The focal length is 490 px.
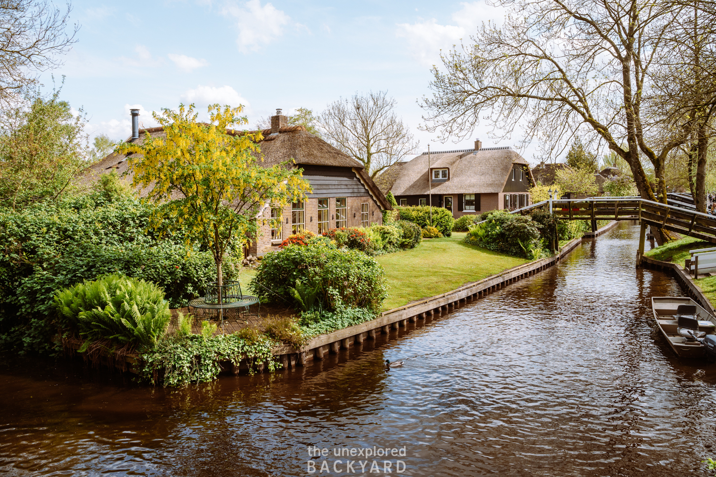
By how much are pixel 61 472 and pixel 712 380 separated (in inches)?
458

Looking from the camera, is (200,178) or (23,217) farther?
(23,217)

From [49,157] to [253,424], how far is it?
44.1 feet

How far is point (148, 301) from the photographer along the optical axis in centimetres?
1020

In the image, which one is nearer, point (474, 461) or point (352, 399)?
point (474, 461)

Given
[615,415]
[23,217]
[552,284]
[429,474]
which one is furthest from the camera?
[552,284]

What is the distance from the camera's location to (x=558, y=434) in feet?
25.3

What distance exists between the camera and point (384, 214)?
28.9 metres

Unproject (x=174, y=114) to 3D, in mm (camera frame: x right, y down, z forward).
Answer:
(-4099, -2774, 10914)

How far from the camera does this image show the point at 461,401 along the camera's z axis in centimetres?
896

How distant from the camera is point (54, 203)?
14.5 meters

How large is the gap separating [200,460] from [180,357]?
2.91m

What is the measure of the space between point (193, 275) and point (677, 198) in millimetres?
38411

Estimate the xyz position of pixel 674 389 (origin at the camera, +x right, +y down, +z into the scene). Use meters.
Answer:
(6.10, 2.92, 9.40)

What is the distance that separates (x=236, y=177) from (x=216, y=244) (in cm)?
184

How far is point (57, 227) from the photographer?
1265cm

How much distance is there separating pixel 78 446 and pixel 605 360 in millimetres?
10515

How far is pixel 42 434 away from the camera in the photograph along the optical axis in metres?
7.62

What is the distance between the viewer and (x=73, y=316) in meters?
10.5

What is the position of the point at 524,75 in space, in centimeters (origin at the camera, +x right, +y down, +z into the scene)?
(762, -746, 2231)

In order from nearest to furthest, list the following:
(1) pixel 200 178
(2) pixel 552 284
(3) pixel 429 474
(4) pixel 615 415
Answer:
(3) pixel 429 474 < (4) pixel 615 415 < (1) pixel 200 178 < (2) pixel 552 284

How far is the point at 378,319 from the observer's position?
12875mm
